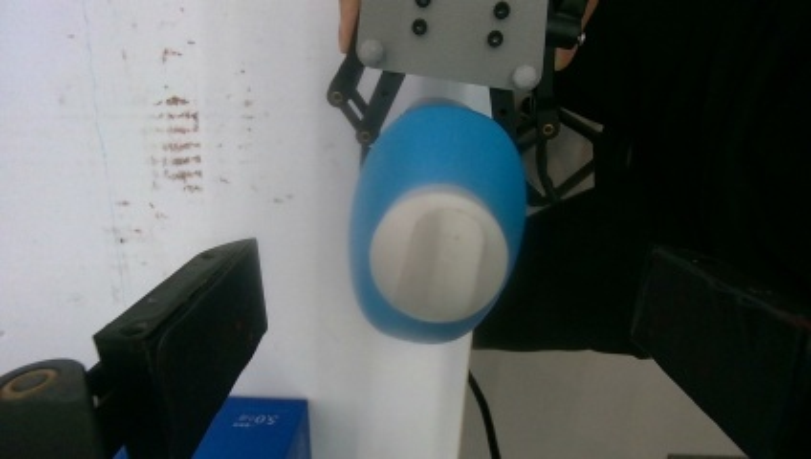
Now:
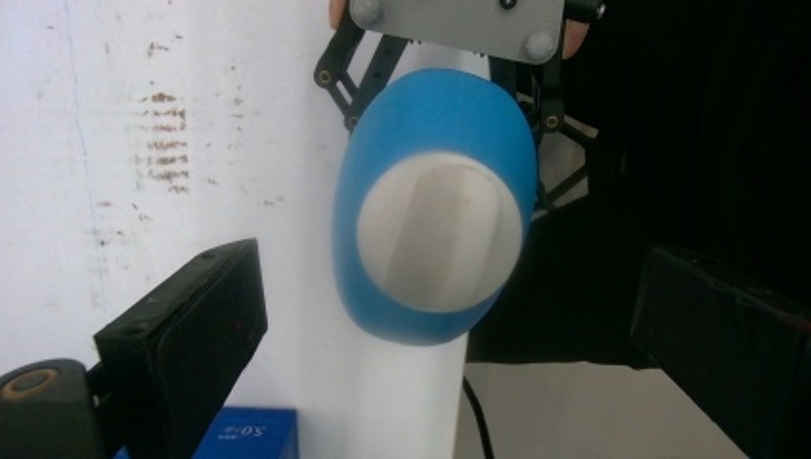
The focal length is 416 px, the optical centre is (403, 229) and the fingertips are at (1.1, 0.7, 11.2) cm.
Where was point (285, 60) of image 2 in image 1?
[293, 62]
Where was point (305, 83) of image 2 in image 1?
[312, 85]
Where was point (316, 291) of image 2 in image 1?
[326, 287]
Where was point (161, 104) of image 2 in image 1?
[175, 107]
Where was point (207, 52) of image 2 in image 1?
[218, 56]
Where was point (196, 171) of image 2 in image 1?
[208, 170]
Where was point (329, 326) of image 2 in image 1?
[341, 320]
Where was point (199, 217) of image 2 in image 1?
[213, 215]
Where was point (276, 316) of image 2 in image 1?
[286, 311]
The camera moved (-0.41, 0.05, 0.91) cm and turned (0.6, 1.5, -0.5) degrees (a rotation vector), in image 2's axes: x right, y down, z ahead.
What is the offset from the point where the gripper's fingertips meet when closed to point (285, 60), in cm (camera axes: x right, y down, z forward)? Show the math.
Match in image 1: (293, 62)
Lens distortion: small
Without the rotation = (293, 62) rotated by (-0.6, -1.5, 0.5) degrees = (283, 65)
Parallax in y = 65 - 60 = 5 px, too small to triangulate
Depth ≈ 28.6 cm
Right of the camera ≈ -8.2 cm
Down from the camera ≈ -11.8 cm
Offset = (right, down, depth) - fingertips = (-8.2, -11.8, 28.6) - (1.1, 0.7, 11.2) = (-9.3, -12.5, 17.4) cm
Is that point where the fingertips would close? no
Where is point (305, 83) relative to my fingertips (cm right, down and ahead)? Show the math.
Match in image 1: (312, 85)
Lens distortion: small
Without the rotation = (312, 85) rotated by (-0.6, -1.5, 0.5) degrees = (302, 88)
Parallax in y = 88 - 83 = 5 px, too small to triangulate
Depth ≈ 29.1 cm
Right of the camera = (x - centre x) × depth / focal length = (305 - 403) × 29.1 / 416 = -6.9 cm
Down from the camera = (y - centre y) × depth / focal length = (83 - 229) × 29.1 / 416 = -10.2 cm
Offset = (right, down, depth) - fingertips = (-6.9, -10.2, 29.1) - (1.1, 0.7, 11.2) = (-8.0, -10.9, 17.9) cm
Is that point where the fingertips would close? no
